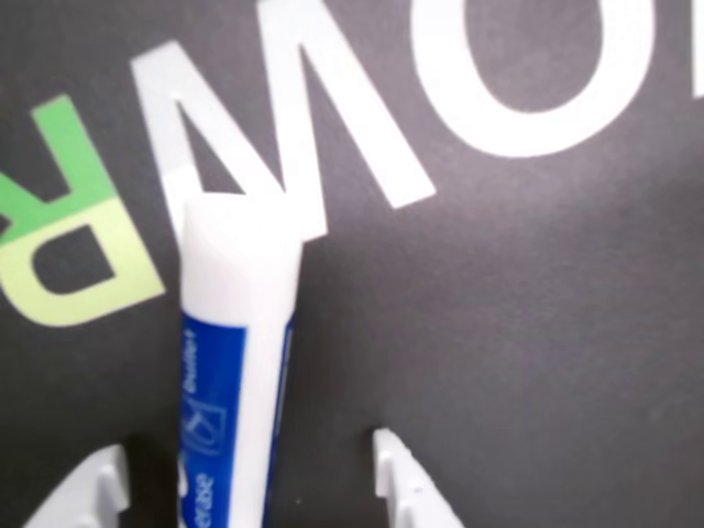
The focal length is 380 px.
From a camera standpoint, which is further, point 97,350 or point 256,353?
point 97,350

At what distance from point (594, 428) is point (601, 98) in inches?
2.55

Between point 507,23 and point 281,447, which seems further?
point 281,447

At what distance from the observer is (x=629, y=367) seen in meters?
0.076

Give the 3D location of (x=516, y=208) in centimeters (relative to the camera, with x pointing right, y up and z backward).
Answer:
(3.0, 1.1, -6.9)

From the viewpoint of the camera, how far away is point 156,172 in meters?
0.071

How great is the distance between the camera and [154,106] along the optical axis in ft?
0.223

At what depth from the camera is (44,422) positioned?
8.6 cm

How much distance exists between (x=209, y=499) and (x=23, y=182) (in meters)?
0.068

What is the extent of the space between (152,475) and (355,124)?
90 mm

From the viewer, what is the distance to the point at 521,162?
0.067m

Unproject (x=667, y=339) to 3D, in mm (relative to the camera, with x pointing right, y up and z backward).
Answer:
(62, -14, -74)

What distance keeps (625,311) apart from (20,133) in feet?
0.390

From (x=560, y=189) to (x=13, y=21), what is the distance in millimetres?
102

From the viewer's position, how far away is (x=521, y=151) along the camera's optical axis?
6.7 cm

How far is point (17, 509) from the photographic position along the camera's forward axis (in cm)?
9.4

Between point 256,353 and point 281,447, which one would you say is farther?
point 281,447

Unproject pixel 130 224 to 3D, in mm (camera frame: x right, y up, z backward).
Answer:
(-42, 9, -74)

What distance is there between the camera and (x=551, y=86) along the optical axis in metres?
0.064

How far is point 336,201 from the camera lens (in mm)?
71
